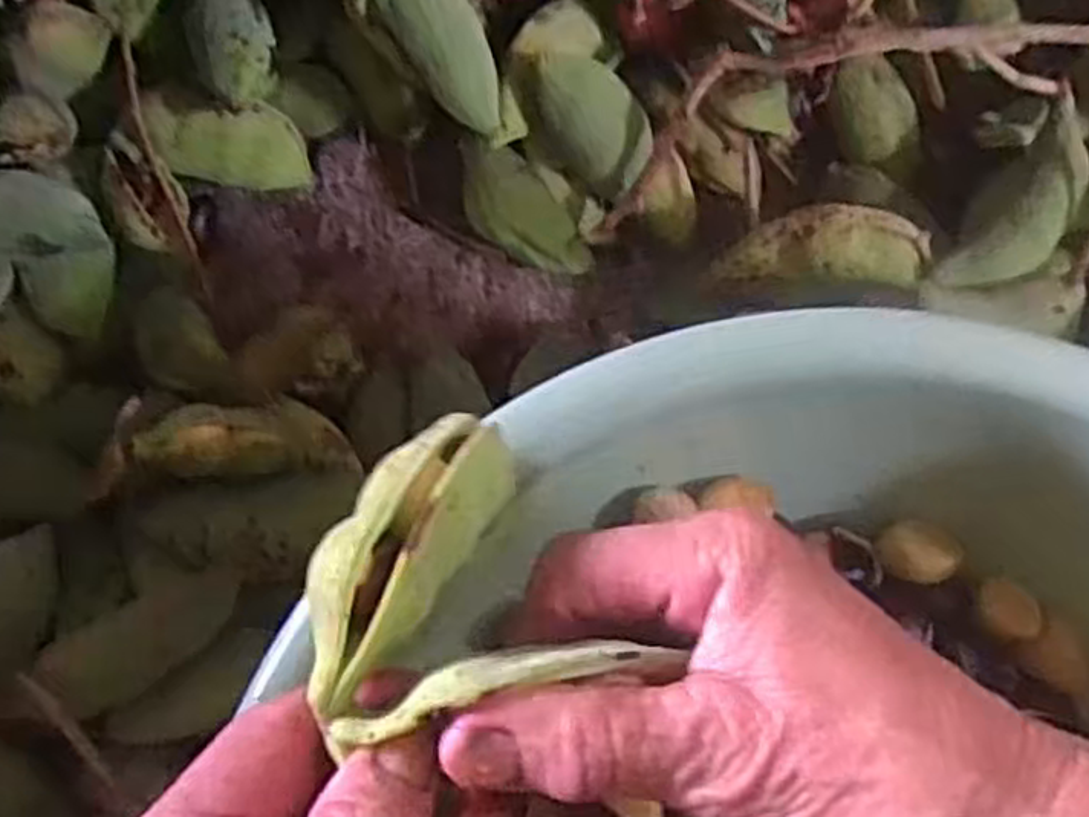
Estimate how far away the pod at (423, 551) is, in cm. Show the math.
Endpoints: (328, 751), (686, 652)
True size: about 8.4 cm
Size in the image = sqrt((686 - 328)^2 + (751 - 652)^2) = 371 px
Focal length: about 1090 px
Distance = focal length * true size / size in the image = 1090 * 8.4 / 371 = 24.7 cm
